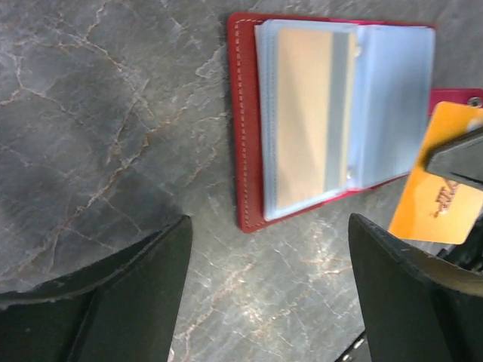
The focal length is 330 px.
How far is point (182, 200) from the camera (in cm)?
14.9
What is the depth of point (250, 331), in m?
0.199
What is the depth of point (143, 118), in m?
0.129
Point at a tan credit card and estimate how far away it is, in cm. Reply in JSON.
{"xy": [440, 207], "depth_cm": 19.5}
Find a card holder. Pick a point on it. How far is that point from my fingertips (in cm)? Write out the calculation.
Where the fingertips would meet: pixel (268, 222), depth ≈ 14.9 cm
Card holder: pixel (346, 72), depth ≈ 17.4 cm
Ahead = object depth − fingertip depth = 17.4 − 14.9 = 2.5 cm
Right of the fingertips ≈ 4.1 cm
Down from the fingertips ≈ -7.7 cm
Total distance = √(ahead² + right² + down²) = √(2.5² + 4.1² + (-7.7)²) = 9.1 cm
